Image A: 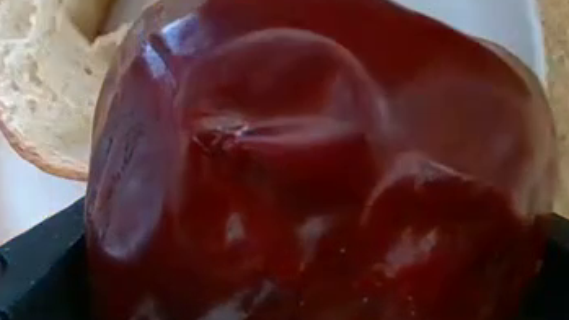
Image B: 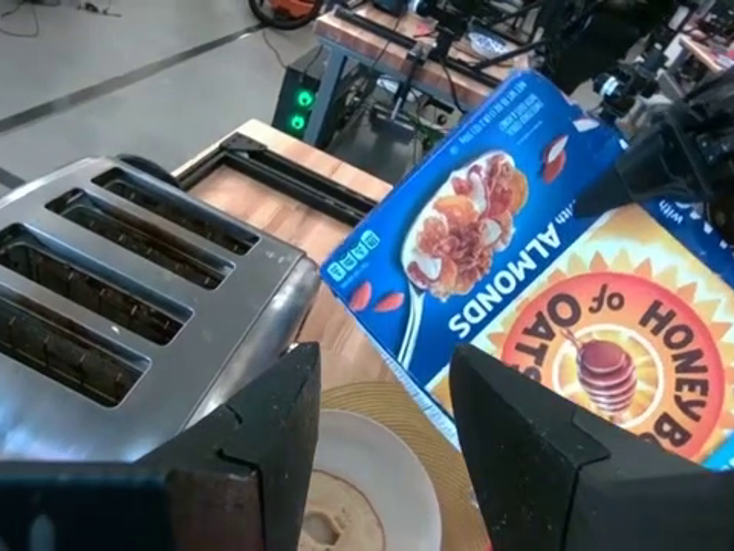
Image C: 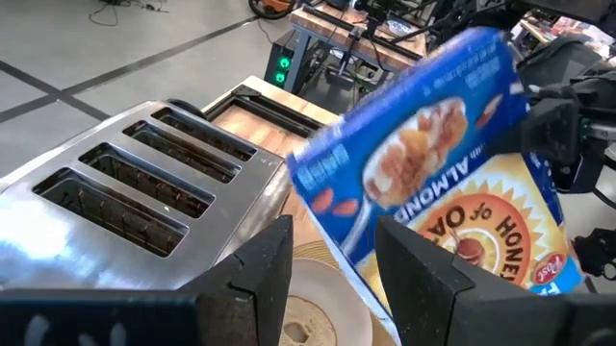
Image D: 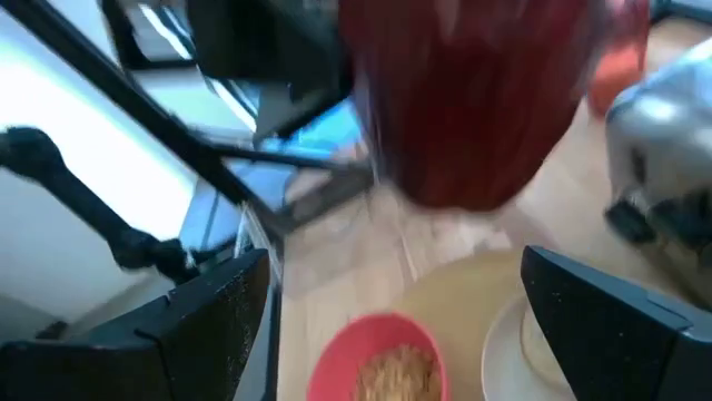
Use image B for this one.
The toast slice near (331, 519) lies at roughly 422 mm from the camera.
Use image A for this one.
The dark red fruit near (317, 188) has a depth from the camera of 63 mm.
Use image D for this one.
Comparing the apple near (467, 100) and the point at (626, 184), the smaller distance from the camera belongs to the apple near (467, 100).
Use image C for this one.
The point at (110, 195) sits 297 mm from the camera.
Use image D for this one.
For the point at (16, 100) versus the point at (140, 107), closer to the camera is the point at (140, 107).
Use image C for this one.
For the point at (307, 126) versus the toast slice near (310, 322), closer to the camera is the toast slice near (310, 322).
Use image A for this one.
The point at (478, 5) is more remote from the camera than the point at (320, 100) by 75 mm.
